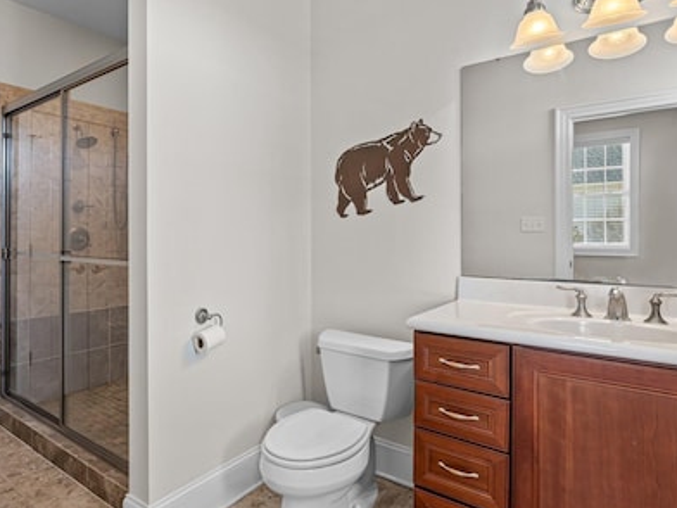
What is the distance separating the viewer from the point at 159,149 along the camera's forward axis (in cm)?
171

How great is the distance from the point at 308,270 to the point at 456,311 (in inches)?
37.2

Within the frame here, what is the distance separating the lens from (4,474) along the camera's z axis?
7.05 feet

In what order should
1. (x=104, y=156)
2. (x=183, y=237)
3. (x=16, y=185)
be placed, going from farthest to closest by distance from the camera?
(x=16, y=185) > (x=104, y=156) > (x=183, y=237)

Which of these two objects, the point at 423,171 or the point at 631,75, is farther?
the point at 423,171

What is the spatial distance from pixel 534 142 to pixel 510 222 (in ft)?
1.12

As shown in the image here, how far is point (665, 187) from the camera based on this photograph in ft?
6.09

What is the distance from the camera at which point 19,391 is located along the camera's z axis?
273 cm

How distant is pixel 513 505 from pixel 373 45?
2.02 m

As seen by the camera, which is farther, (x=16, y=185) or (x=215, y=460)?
(x=16, y=185)

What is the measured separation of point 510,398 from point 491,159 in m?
1.03

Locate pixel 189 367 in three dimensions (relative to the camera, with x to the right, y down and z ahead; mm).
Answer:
(-634, 472, 1883)

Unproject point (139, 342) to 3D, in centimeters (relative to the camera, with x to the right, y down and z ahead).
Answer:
(-79, 35, 174)

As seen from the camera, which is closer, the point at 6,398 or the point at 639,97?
the point at 639,97

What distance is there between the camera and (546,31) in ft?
6.30

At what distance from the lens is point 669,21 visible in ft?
5.86

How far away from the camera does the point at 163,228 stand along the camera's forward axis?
68.5 inches

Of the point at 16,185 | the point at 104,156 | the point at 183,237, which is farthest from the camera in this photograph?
the point at 16,185

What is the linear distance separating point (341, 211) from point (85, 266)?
4.59 ft

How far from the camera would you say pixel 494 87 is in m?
2.08

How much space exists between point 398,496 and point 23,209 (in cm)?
269

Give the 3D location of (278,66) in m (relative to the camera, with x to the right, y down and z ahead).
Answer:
(-0.32, -0.97, 2.33)

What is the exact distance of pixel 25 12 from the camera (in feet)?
9.14
